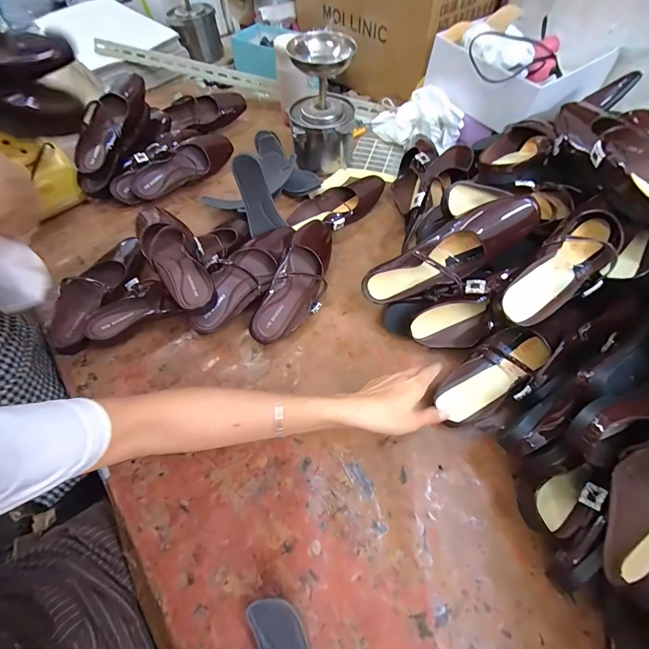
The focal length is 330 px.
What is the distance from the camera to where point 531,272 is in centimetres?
43.3

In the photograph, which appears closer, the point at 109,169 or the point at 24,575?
the point at 24,575

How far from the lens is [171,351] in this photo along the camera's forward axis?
20.91 inches

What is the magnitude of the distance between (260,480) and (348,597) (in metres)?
0.159

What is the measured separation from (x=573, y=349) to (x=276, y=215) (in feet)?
1.685

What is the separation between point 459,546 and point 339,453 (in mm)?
171

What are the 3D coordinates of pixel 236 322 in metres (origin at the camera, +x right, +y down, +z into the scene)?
(-0.147, -0.004, 0.547)

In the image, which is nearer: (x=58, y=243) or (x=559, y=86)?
(x=559, y=86)

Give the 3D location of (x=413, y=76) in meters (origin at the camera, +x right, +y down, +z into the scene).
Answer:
(0.280, -0.776, 1.031)

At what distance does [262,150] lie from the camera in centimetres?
75.6

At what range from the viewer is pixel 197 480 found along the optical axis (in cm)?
42.8

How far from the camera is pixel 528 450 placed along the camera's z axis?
1.173ft

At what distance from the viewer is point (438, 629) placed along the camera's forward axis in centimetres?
34.0

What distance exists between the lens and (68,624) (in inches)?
13.52

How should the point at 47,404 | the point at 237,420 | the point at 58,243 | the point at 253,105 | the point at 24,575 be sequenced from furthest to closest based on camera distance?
the point at 253,105, the point at 58,243, the point at 24,575, the point at 237,420, the point at 47,404

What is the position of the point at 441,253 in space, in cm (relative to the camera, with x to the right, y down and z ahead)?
(17.2, -10.4, 48.3)

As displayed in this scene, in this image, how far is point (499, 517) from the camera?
393 mm

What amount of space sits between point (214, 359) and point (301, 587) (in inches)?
12.77

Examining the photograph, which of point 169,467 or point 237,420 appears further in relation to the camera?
point 169,467

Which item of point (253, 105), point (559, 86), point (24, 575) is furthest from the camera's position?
point (253, 105)

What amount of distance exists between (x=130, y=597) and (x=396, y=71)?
53.74 inches

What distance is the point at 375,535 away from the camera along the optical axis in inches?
15.32

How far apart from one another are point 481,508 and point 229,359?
0.404m
